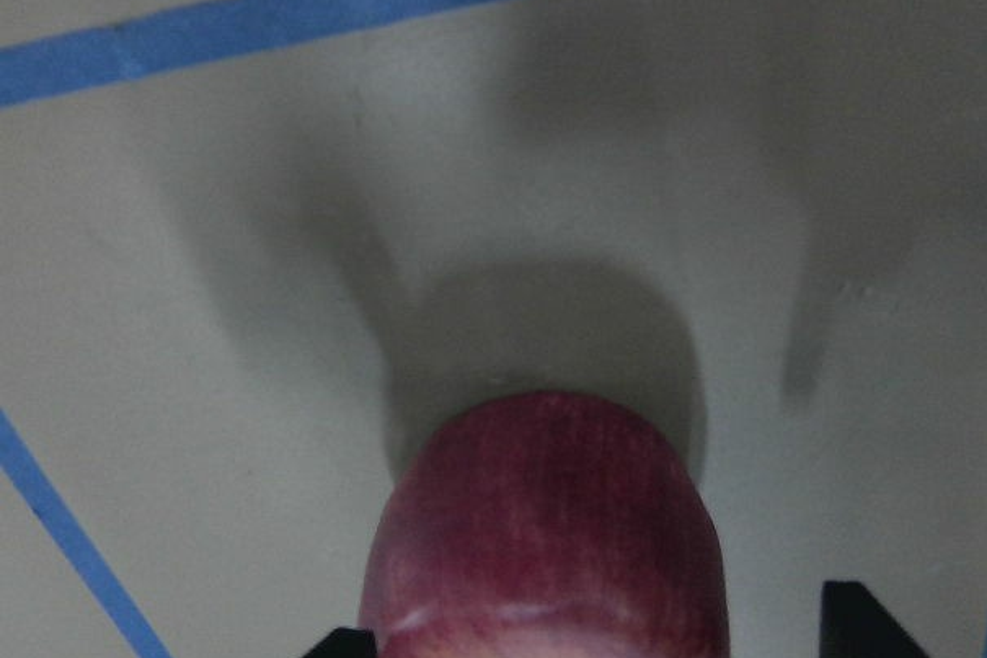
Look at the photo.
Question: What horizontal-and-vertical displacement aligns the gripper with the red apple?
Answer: left 9 mm; up 16 mm

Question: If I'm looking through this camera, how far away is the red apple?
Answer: 133 mm

